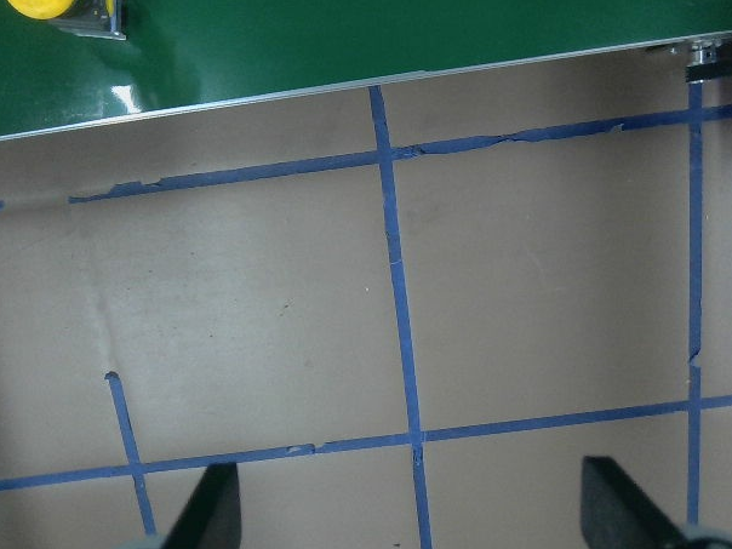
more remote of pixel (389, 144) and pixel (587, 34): Pixel (389, 144).
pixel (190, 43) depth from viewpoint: 34.3 cm.
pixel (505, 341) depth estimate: 46.4 cm.
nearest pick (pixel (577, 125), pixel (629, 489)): Pixel (629, 489).
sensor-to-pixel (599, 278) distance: 45.2 cm.
